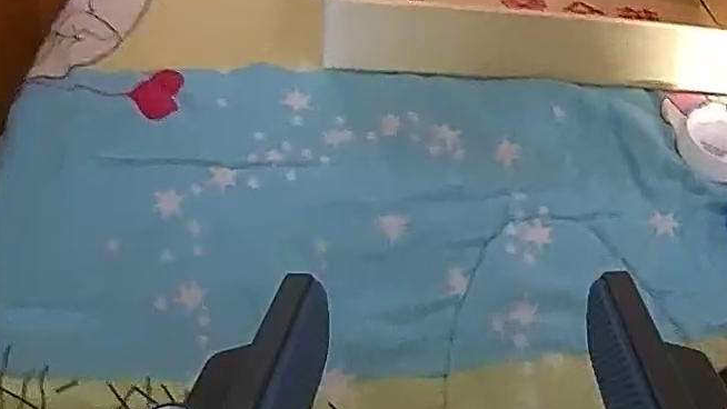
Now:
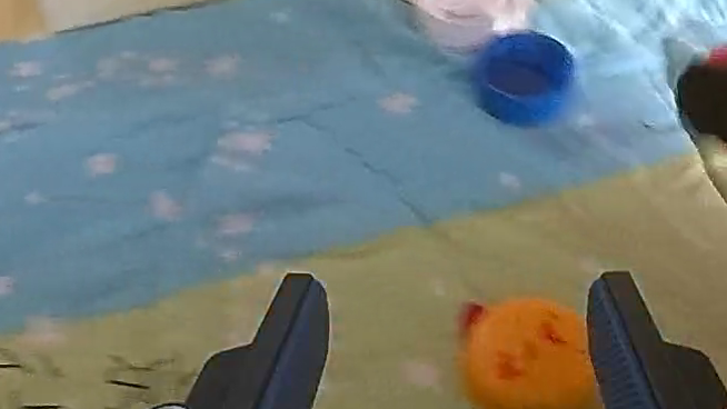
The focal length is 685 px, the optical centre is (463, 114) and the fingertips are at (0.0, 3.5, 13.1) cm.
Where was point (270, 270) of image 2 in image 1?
[553, 360]
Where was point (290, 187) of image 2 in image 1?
[570, 285]
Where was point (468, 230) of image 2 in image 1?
[718, 351]
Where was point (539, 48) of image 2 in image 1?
out of view
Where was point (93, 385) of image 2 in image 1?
out of view
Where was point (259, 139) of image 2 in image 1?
[542, 233]
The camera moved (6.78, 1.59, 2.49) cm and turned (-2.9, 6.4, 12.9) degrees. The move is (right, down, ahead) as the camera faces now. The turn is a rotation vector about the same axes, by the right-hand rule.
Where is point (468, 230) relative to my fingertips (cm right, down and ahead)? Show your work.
Match in image 1: (718, 351)
Lens distortion: too large to triangulate
Depth ≈ 17.7 cm
Right of the camera = (x - centre x) * depth / focal length = (468 - 463) * 17.7 / 685 = 0.1 cm
Down from the camera = (y - centre y) * depth / focal length = (230 - 114) * 17.7 / 685 = 3.0 cm
Offset = (right, down, depth) - fingertips = (0.1, 3.0, 17.7) - (0.0, 3.5, 13.1) = (0.1, -0.5, 4.6) cm
Between the fingers? no
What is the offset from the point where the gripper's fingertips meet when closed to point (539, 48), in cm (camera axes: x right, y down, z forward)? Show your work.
Match in image 1: out of view, so can't triangulate
Depth ≈ 21.3 cm
Right of the camera = (x - centre x) * depth / focal length = (539 - 463) * 21.3 / 685 = 2.4 cm
Down from the camera = (y - centre y) * depth / focal length = (48 - 114) * 21.3 / 685 = -2.1 cm
Offset = (right, down, depth) - fingertips = (2.4, -2.1, 21.3) - (0.0, 3.5, 13.1) = (2.4, -5.6, 8.2) cm
Between the fingers? no
